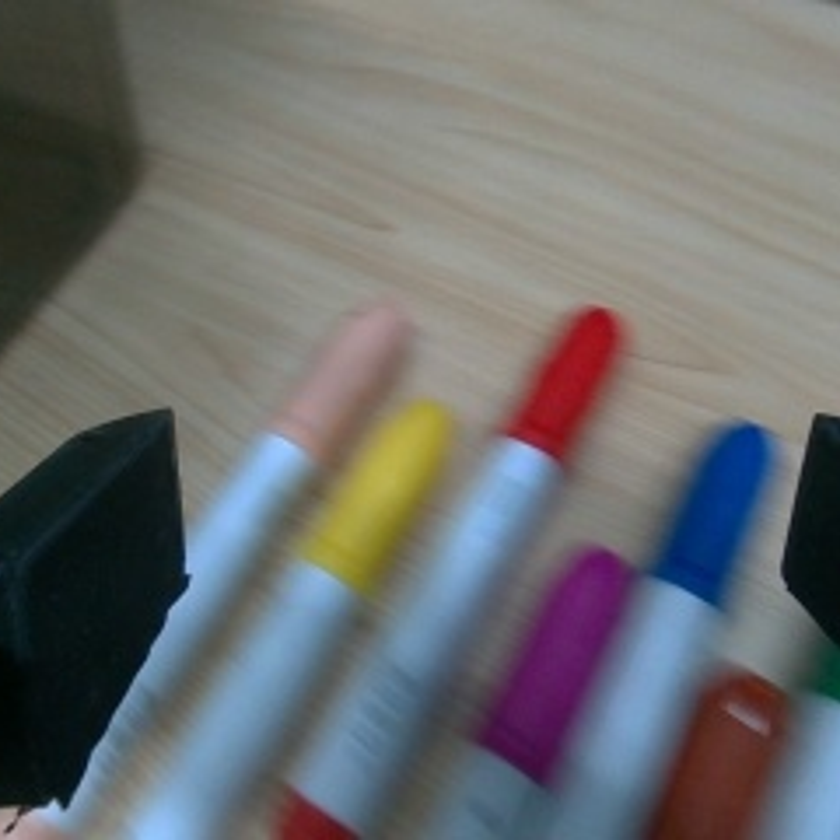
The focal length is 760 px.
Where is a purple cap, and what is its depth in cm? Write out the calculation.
Position in the image: (530, 715)
Opposite edges: (511, 762), (610, 553)
Apparent size = sqrt((610 - 511)**2 + (762 - 553)**2) = 231 px
Real size ~ 4.5 cm
Depth = focal length * real size / apparent size = 760 * 4.5 / 231 = 14.8 cm
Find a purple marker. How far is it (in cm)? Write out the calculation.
Position in the image: (495, 796)
Opposite edges: (504, 686), (573, 721)
Apparent size = sqrt((573 - 504)**2 + (721 - 686)**2) = 77 px
Real size ~ 1.4 cm
Depth = focal length * real size / apparent size = 760 * 1.4 / 77 = 13.8 cm
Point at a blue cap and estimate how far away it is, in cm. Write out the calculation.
Position in the image: (694, 558)
Opposite edges: (689, 494), (746, 520)
Apparent size = sqrt((746 - 689)**2 + (520 - 494)**2) = 63 px
Real size ~ 1.3 cm
Depth = focal length * real size / apparent size = 760 * 1.3 / 63 = 15.7 cm
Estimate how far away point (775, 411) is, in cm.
18.9
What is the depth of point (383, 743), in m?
0.134
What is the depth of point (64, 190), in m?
0.221
